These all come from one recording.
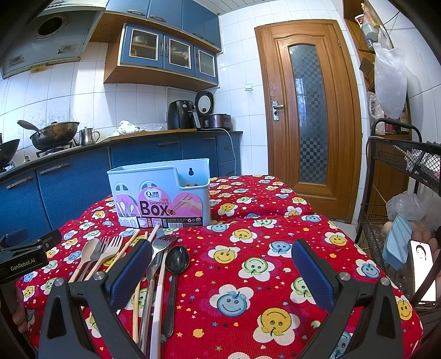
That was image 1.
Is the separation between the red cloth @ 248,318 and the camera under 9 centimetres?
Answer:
Nope.
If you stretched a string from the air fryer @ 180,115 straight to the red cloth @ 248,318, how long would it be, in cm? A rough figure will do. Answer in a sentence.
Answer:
I get 135 centimetres.
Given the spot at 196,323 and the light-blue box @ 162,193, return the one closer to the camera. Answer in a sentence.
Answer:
It's the spot at 196,323.
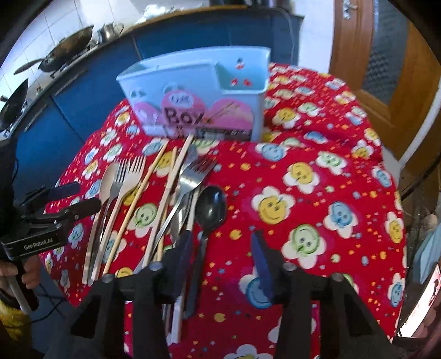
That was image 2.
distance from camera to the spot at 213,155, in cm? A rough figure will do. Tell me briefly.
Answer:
Maybe 19 centimetres.
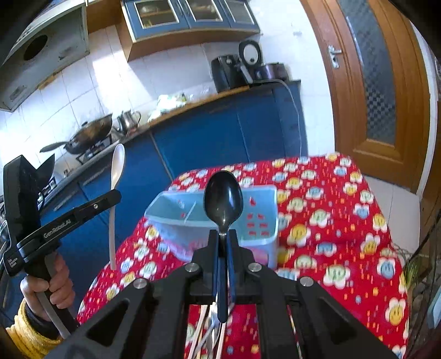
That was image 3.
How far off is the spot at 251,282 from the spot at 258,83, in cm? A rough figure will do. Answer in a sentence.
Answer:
It comes to 127 centimetres.
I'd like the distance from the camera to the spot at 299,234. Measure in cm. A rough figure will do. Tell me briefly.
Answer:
Estimated at 25 centimetres.
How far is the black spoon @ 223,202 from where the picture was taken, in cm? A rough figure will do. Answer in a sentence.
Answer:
It's 13 centimetres away.
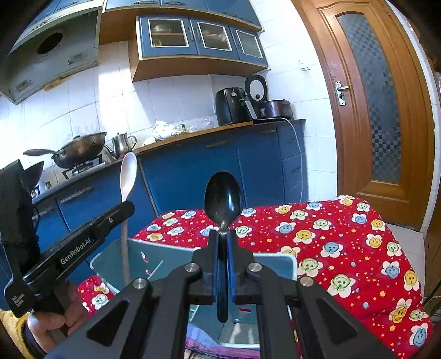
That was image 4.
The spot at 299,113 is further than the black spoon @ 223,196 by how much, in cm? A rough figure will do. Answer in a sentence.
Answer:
The spot at 299,113 sits 107 centimetres further back.
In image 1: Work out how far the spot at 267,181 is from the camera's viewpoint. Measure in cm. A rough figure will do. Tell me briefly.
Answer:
52 centimetres from the camera.
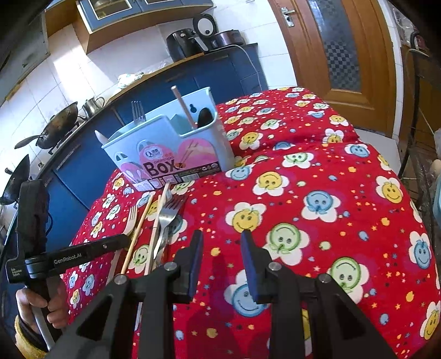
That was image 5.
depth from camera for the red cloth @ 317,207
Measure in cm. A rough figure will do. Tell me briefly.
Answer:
Looks like 14 centimetres.
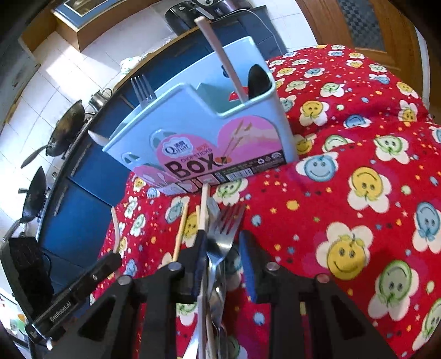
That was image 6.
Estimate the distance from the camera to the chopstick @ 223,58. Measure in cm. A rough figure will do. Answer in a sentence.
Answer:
The camera is 6 centimetres from the chopstick @ 223,58.
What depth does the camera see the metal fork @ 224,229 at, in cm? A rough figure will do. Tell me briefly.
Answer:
Around 13 centimetres.
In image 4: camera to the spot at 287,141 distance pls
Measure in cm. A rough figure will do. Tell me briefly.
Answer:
109 centimetres or so.
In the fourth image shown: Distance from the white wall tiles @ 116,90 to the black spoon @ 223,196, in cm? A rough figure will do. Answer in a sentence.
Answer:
My estimate is 120 centimetres.
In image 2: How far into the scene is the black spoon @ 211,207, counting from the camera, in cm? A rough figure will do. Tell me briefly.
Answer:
15 centimetres or so.
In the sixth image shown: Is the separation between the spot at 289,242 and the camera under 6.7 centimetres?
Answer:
Nope.
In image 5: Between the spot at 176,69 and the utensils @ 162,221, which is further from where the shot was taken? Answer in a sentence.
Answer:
The farther one is the spot at 176,69.
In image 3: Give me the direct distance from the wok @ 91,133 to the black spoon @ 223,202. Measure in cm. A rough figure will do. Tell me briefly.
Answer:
Approximately 83 centimetres.
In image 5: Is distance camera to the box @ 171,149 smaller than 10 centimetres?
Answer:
Nope.
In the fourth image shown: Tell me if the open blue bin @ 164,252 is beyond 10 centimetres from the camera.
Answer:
Yep.
